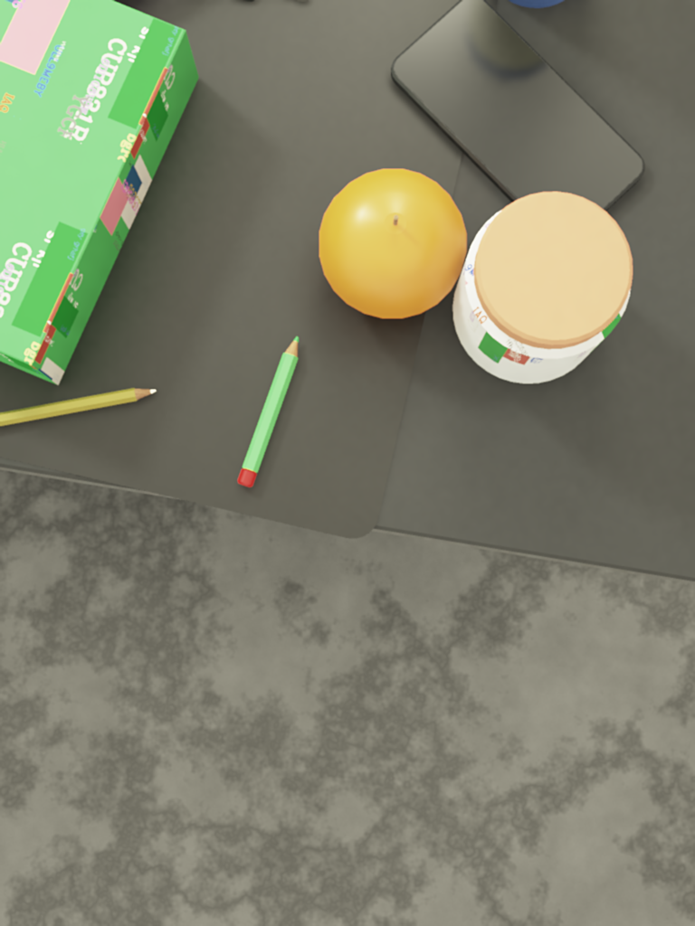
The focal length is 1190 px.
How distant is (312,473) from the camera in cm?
68.4

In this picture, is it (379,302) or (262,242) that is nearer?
(379,302)

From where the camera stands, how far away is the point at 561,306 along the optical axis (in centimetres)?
59.7

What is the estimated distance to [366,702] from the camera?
131.2 cm

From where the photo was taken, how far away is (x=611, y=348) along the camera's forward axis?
693 mm

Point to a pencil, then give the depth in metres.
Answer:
(269, 415), 0.679 metres

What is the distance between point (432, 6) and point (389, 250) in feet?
0.62

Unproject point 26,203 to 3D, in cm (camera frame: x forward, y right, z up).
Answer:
(63.9, -17.2, 13.9)

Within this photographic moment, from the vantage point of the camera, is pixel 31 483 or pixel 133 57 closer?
pixel 133 57

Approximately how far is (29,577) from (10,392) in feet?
2.23

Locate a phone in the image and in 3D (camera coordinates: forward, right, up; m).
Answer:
[513, 110], at (0.700, 0.097, 0.207)

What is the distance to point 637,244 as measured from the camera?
0.70 meters

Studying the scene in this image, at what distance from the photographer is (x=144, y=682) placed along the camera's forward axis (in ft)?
4.31

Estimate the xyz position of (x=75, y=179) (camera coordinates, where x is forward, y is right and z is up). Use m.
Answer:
(0.641, -0.146, 0.152)

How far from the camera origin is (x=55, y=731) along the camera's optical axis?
1308mm

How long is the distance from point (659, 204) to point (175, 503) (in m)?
0.76

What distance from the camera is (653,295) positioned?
697 mm

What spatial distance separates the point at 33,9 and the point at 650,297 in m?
0.38

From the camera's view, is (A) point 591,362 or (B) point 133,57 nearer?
(B) point 133,57
